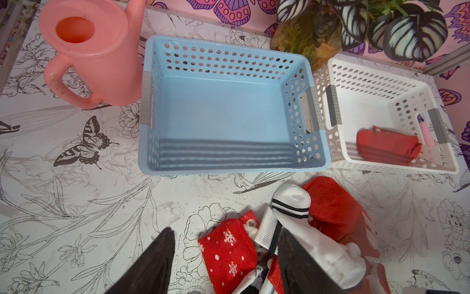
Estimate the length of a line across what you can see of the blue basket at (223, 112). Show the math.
True span ≈ 29.3 cm
Edge pixels: (140, 105), (314, 105)
Span in the image = 314 - 140 = 174 px
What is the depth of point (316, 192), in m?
0.331
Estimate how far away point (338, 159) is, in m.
0.302
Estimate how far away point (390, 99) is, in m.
0.453
